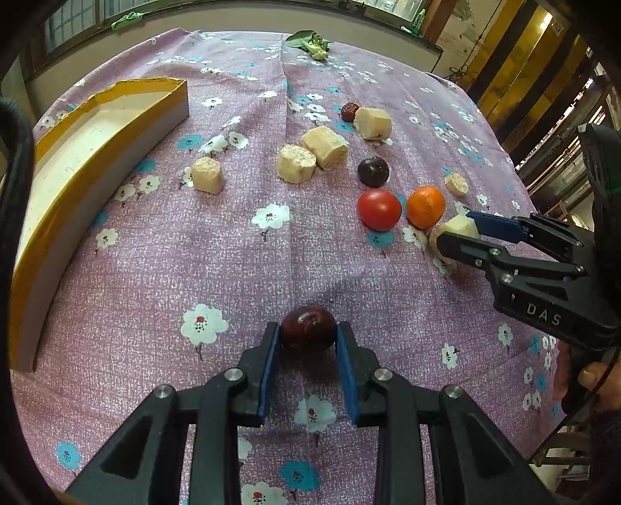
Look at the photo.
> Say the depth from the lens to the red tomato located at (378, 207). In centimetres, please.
15.5 centimeters
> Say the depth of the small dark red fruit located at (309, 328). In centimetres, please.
10.9 centimeters
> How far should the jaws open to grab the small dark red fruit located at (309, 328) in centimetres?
2.8 centimeters
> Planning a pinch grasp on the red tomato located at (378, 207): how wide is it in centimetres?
3.2 centimeters
